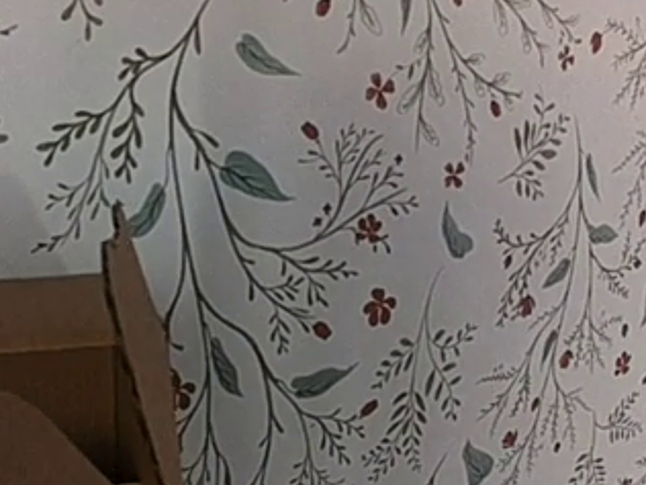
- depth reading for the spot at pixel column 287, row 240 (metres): 0.276
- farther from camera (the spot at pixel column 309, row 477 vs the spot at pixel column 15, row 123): spot at pixel column 309, row 477
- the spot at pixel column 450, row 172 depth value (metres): 0.310
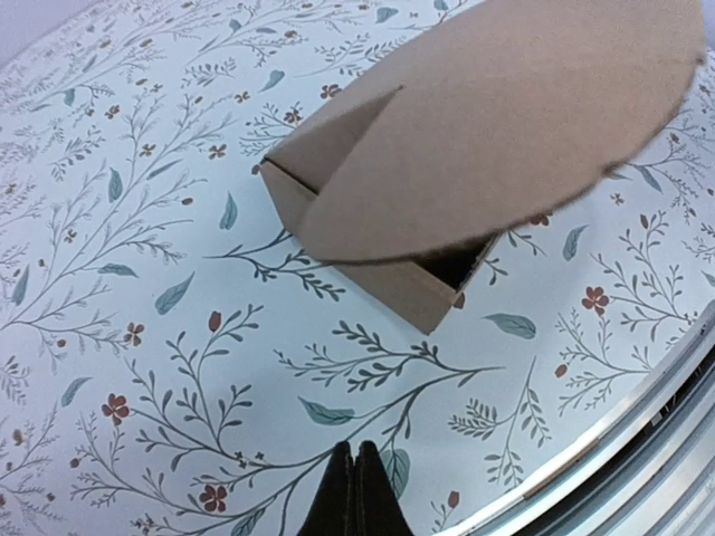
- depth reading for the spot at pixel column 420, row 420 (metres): 0.175
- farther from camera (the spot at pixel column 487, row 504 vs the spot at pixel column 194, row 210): spot at pixel column 194, row 210
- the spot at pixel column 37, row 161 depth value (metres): 0.263
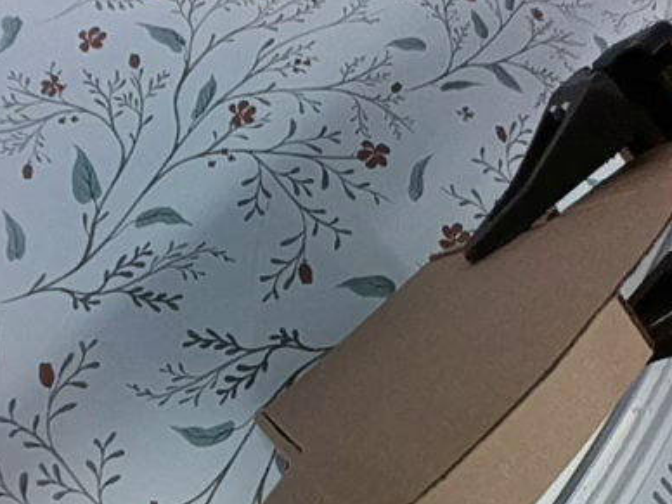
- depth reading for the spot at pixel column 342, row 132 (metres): 0.317
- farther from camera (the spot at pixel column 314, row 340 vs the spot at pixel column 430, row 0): spot at pixel column 430, row 0
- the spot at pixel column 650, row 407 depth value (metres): 0.323
